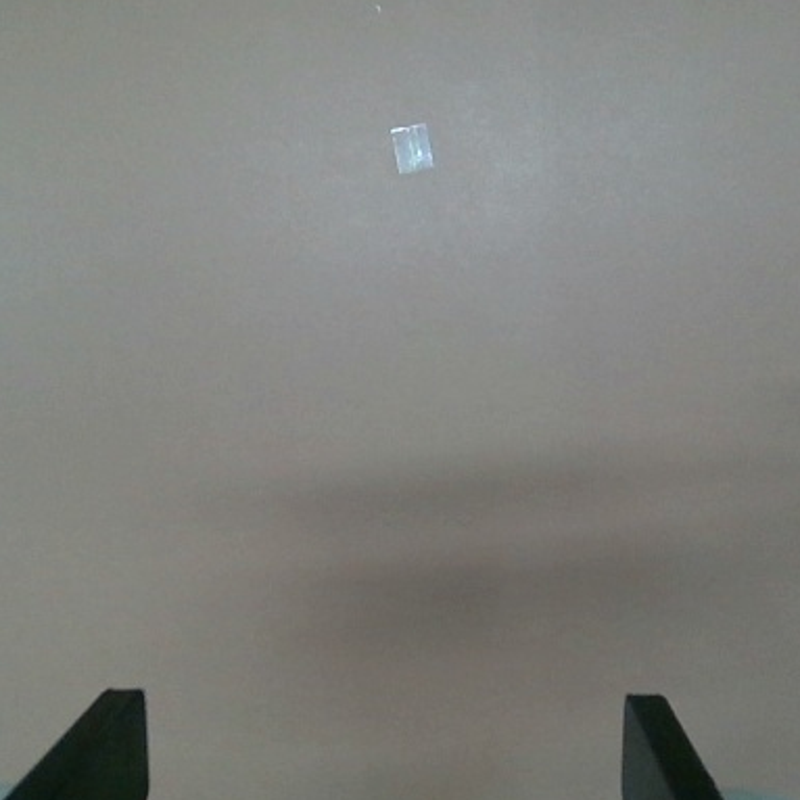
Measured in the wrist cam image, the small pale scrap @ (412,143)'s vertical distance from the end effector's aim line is 20 cm up.
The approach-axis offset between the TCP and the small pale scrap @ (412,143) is 40 cm.
